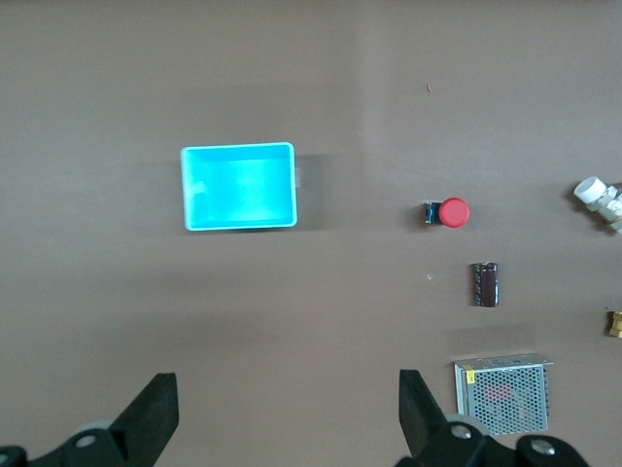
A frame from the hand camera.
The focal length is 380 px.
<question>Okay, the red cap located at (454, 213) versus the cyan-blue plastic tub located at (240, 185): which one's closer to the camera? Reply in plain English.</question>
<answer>Comparing the red cap located at (454, 213) with the cyan-blue plastic tub located at (240, 185), the nearer to the camera is the red cap.</answer>
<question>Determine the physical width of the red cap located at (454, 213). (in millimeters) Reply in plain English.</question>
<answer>To grasp the red cap located at (454, 213), the gripper must open about 39 millimeters.</answer>
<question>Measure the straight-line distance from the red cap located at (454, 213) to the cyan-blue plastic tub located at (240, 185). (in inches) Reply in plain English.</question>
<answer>The Euclidean distance from the red cap located at (454, 213) to the cyan-blue plastic tub located at (240, 185) measures 11.8 inches.</answer>
